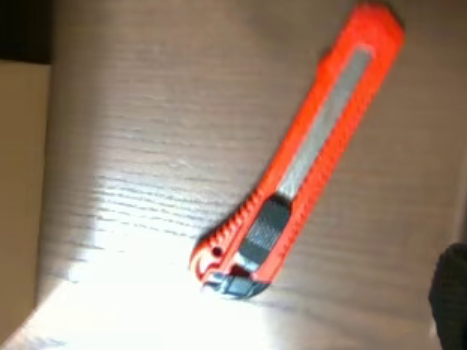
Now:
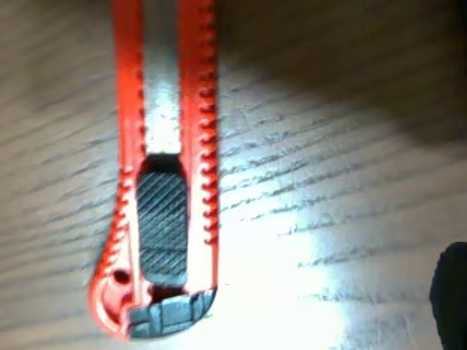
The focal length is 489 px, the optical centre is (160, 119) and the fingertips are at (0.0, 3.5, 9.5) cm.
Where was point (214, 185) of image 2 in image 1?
[301, 225]
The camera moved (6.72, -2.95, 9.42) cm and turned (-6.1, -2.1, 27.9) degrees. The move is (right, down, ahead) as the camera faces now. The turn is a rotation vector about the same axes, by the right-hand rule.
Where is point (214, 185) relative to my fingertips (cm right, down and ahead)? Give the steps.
In image 1: (301, 225)
Lens distortion: small
Without the rotation = (301, 225) rotated by (6.1, 2.1, -27.9) degrees = (340, 92)
Shift in x = 340 - 214 = 126 px
Pixels from centre = 340 - 160 = 180 px
Depth = (focal length * move right - pixels from centre * move ahead) / shift = (489 * 6.72 - 180 * 9.42) / 126 = (3286.08 - 1695.6) / 126 = 1590.48 / 126 = 12.6 cm
Right of the camera = (x - centre x) * depth / focal length = (214 - 160) * 12.6 / 489 = 1.4 cm
Down from the camera = (y - centre y) * depth / focal length = (185 - 119) * 12.6 / 489 = 1.7 cm
Offset = (right, down, depth) - fingertips = (1.4, 1.7, 12.6) - (0.0, 3.5, 9.5) = (1.4, -1.8, 3.1) cm
Between the fingers? no
